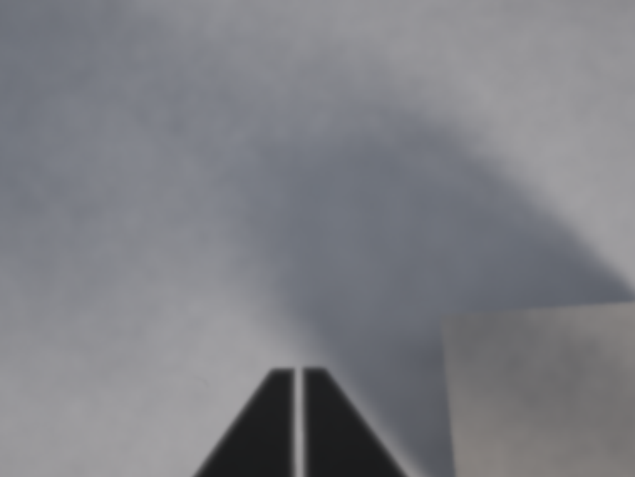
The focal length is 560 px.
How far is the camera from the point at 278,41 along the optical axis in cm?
14.3

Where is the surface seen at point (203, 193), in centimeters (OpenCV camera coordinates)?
(-2.9, -1.2, 14.0)

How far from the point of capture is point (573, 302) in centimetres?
11.5

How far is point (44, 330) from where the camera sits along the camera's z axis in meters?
0.145

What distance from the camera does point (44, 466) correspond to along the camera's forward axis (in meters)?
0.138

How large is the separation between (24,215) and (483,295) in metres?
0.124

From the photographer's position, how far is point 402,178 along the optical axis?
12.8 cm

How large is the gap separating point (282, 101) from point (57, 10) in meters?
0.080

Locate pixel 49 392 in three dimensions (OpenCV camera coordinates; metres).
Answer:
(-0.069, 0.040, 0.141)

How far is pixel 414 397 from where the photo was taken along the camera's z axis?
11.9cm

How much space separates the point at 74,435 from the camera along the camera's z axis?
0.451 ft

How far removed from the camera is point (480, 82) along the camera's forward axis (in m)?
0.128

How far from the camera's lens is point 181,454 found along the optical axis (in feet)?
0.426

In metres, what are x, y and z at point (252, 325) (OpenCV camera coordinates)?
(-0.015, 0.021, 0.131)
